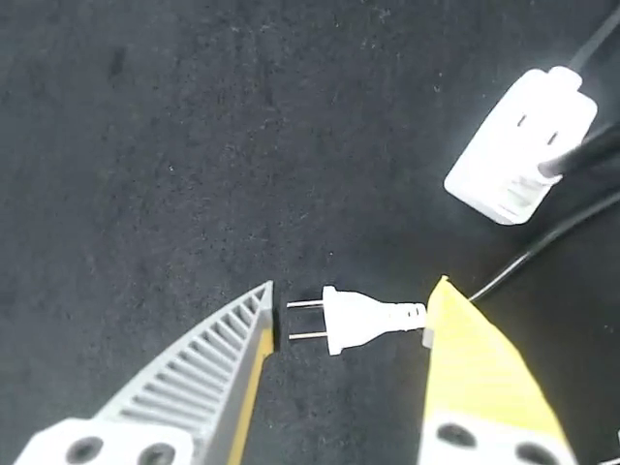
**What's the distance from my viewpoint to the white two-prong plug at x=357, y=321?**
16.2 cm

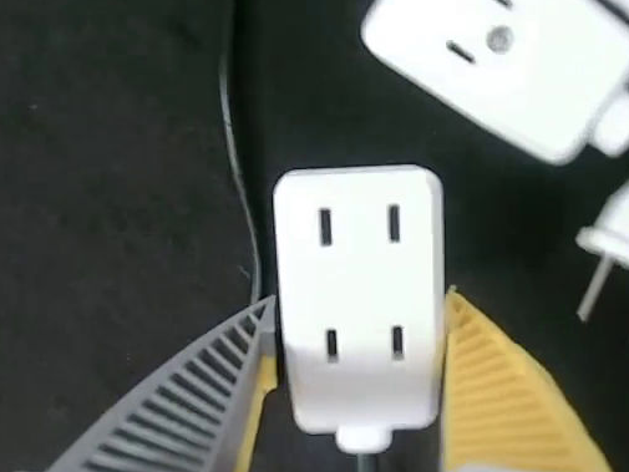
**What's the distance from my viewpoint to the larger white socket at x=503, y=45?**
11.7 cm

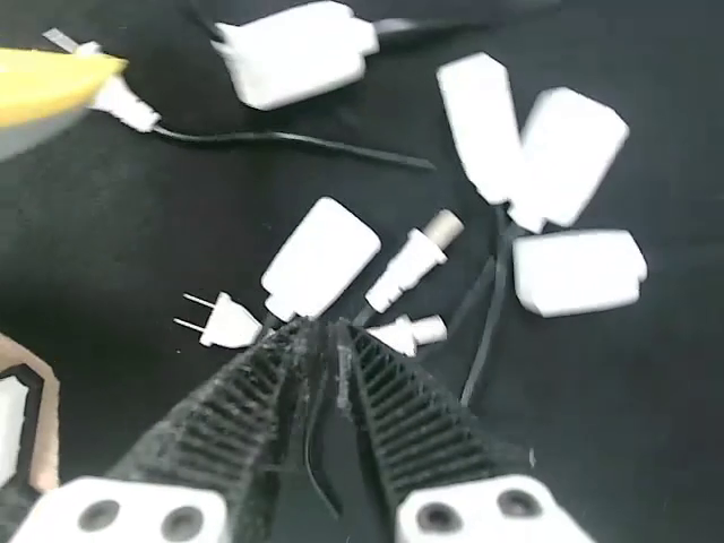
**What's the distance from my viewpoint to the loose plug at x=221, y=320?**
23.1 cm

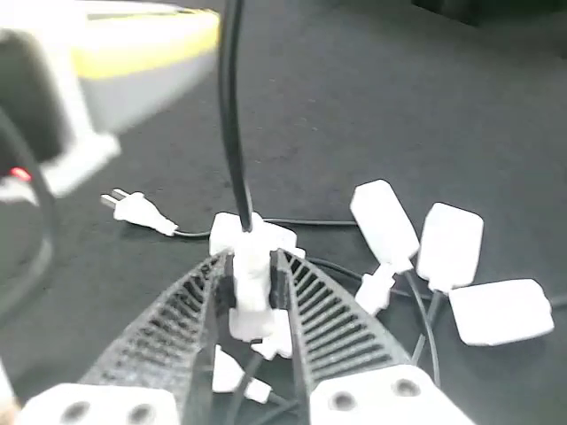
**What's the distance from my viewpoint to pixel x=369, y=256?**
26.4 cm

